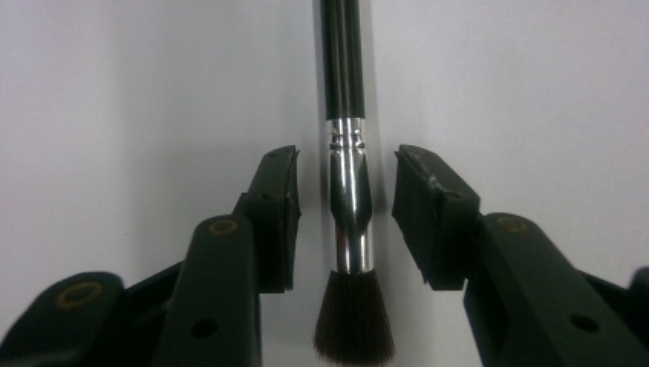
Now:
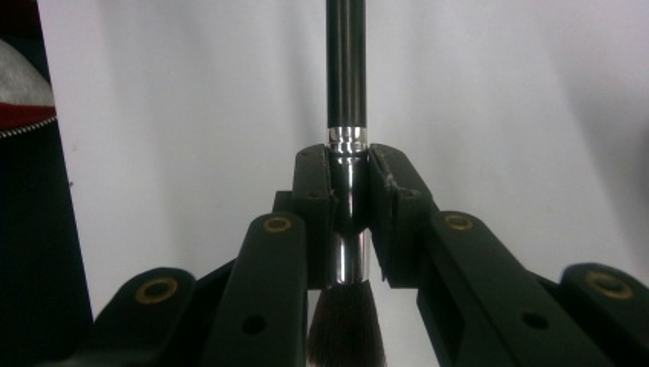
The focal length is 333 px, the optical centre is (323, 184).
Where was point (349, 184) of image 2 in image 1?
moved
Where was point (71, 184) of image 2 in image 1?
out of view
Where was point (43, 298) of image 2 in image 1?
out of view
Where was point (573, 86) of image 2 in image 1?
out of view
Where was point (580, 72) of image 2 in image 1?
out of view
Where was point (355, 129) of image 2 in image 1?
moved
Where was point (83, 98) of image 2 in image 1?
out of view
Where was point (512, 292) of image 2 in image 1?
on the gripper
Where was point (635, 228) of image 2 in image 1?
out of view
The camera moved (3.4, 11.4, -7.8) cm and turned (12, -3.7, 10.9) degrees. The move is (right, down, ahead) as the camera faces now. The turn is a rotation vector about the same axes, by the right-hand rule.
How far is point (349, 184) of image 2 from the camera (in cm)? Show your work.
In image 1: it moved, so can't triangulate
Depth by eye ≈ 9.1 cm
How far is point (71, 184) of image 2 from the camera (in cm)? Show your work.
In image 1: out of view, so can't triangulate
Depth by eye ≈ 18.0 cm
